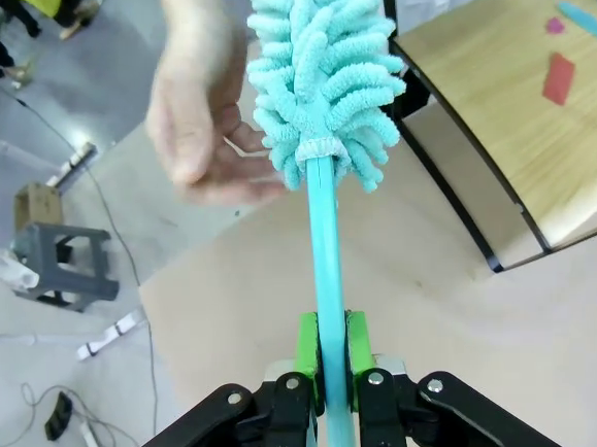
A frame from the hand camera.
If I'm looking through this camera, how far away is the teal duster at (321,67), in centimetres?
12.5 centimetres
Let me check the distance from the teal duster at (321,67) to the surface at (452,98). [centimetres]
16.7 centimetres
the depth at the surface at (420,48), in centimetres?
26.4 centimetres
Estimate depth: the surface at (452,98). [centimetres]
24.9 centimetres
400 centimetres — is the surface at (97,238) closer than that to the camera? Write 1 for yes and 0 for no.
1
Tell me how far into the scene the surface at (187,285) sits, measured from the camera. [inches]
18.0 inches
